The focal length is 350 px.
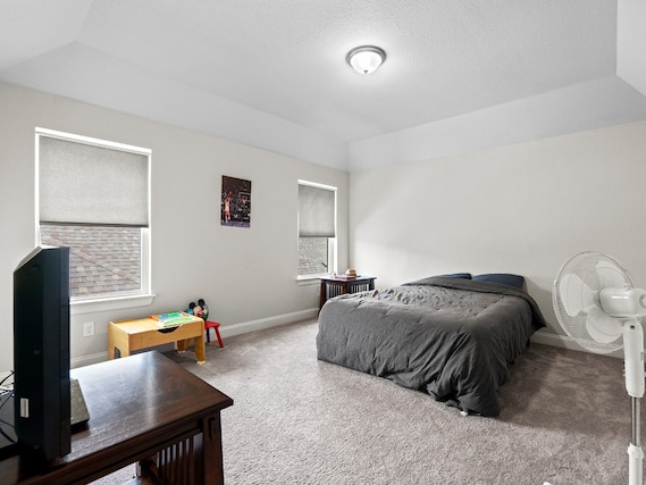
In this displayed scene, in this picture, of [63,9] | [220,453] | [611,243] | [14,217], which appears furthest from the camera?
[611,243]

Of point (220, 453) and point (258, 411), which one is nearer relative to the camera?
point (220, 453)

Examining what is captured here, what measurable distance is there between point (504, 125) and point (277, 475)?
3.96 meters

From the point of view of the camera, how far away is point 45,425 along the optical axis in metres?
0.79

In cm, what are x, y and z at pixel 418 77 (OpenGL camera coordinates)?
(88, 152, -321)

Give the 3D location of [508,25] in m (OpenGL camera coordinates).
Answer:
(1.30, 1.53, -2.43)

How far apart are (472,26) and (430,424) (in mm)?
2687

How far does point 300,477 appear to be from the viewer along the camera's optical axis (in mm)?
1668

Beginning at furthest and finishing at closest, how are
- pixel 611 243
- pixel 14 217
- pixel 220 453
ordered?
pixel 611 243 > pixel 14 217 > pixel 220 453

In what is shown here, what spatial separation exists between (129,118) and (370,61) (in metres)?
2.22

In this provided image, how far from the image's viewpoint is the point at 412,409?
229 centimetres

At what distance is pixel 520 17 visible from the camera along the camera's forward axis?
2.35m

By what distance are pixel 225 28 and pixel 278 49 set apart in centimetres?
43

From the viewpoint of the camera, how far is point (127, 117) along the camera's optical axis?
3.25 metres

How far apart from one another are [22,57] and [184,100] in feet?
3.95

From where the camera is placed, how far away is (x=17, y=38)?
2269mm

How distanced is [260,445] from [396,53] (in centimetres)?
294

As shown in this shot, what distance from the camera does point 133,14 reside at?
2405mm

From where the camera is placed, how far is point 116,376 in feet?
4.09

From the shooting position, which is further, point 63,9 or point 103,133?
point 103,133

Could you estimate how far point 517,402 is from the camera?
237 centimetres

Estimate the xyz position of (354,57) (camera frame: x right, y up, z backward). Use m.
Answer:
(0.26, 1.49, -2.81)
